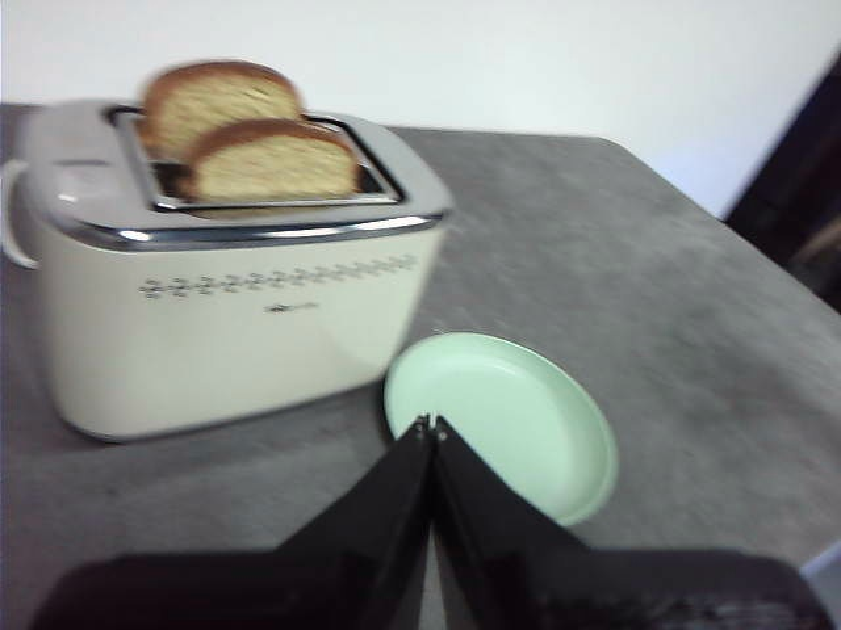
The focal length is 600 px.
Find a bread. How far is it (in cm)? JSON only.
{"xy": [193, 99], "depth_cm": 36.8}
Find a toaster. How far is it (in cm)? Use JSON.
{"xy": [191, 314], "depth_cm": 34.2}
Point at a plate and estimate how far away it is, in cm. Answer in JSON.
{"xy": [521, 412], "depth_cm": 53.1}
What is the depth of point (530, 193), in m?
0.915
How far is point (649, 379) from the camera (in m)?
0.635
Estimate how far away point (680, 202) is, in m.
1.063
